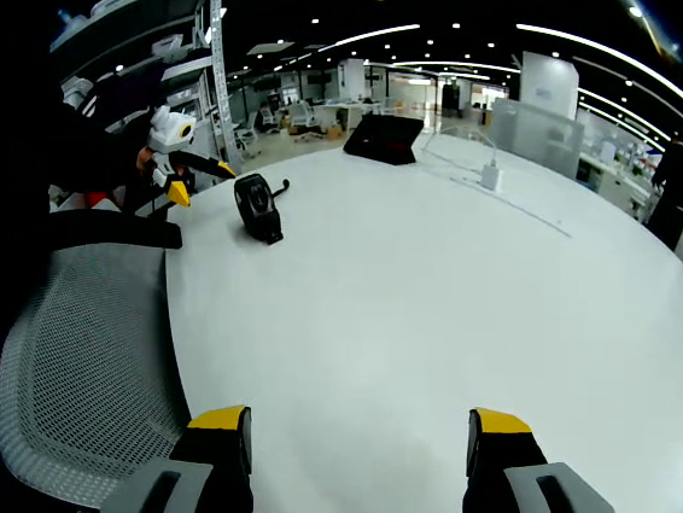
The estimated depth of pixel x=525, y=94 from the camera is 131 inches.
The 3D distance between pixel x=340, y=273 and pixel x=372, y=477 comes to 8 inches.
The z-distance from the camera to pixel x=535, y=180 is 21 inches.
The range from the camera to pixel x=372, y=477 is 5 inches.
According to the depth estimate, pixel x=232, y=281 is 11 inches from the camera.
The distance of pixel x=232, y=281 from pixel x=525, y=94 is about 229 inches.
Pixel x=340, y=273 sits 11 inches from the camera.
